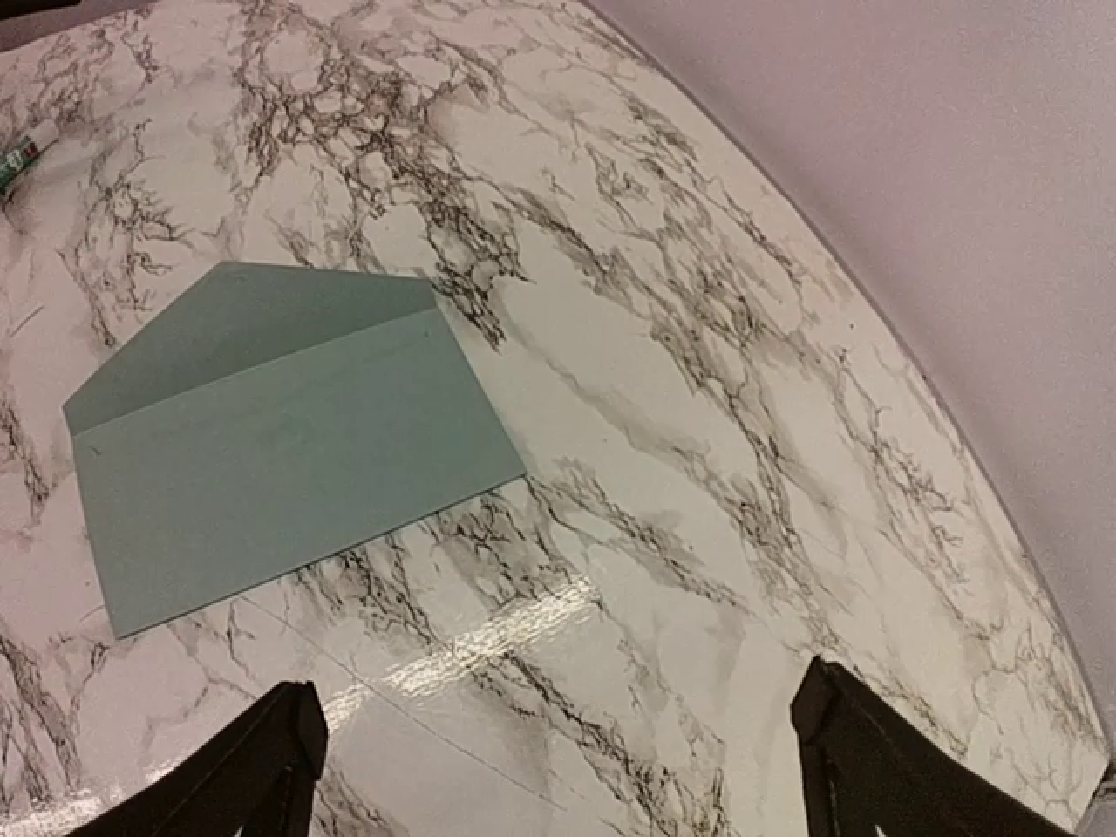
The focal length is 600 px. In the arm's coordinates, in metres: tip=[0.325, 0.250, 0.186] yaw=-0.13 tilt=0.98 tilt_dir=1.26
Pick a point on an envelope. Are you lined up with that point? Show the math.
Envelope: at (297, 410)
Going straight down, the gripper lands at: (446, 718)
Error right in the picture ≈ -0.084 m
Error up in the picture ≈ 0.144 m
Picture right, in the arm's axes = (cos(yaw), sin(yaw)) = (cos(-0.13), sin(-0.13)) = (0.992, -0.130)
Picture up, in the arm's axes = (-sin(yaw), cos(yaw)) = (0.130, 0.992)
Move = error right * picture right + error up * picture up = -0.084 * (0.992, -0.130) + 0.144 * (0.130, 0.992) = (-0.065, 0.154) m
Target = tip + move = (0.325, 0.250) + (-0.065, 0.154) = (0.260, 0.404) m
Distance to move = sqrt((-0.065)^2 + 0.154^2) = 0.167 m
Lined up (within 0.02 m)? 0.167 >= 0.02, so no
